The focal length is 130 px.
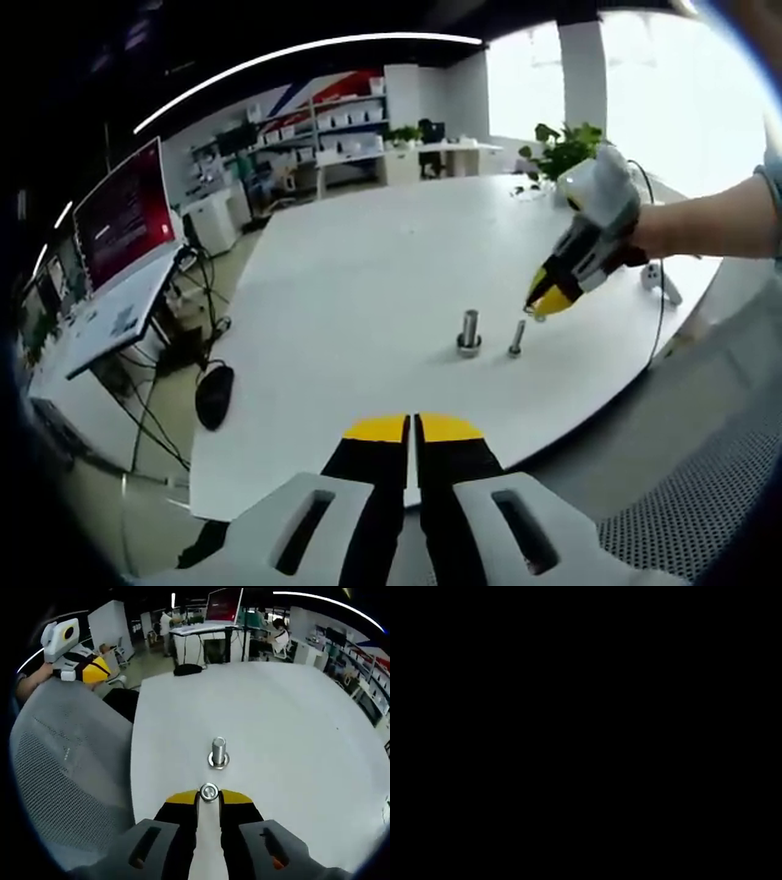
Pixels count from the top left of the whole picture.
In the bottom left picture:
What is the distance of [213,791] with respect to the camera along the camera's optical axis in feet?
0.411

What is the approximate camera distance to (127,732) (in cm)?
29.3

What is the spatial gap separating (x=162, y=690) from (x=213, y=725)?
0.762ft

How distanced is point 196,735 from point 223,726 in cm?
6.4

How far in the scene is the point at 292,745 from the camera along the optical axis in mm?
236

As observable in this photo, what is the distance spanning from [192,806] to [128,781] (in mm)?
237

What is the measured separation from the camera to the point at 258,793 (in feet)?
0.608

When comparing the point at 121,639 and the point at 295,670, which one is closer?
the point at 295,670

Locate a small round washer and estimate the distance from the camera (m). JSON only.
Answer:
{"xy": [209, 792], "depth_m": 0.124}

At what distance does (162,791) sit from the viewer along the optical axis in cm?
19.8

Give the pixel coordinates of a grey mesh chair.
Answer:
[67,764]

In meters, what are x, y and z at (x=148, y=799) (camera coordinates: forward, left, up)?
(0.188, 0.095, -0.114)

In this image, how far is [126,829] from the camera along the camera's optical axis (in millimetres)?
156

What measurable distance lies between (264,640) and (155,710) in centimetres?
249.2

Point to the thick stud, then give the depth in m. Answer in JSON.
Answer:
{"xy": [218, 752], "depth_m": 0.181}

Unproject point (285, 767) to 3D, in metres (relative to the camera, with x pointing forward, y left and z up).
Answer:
(0.208, -0.158, -0.065)

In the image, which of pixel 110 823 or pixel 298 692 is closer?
pixel 110 823

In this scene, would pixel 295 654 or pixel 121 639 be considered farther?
pixel 121 639

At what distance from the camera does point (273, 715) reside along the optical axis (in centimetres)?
29.6

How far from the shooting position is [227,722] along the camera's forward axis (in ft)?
0.942
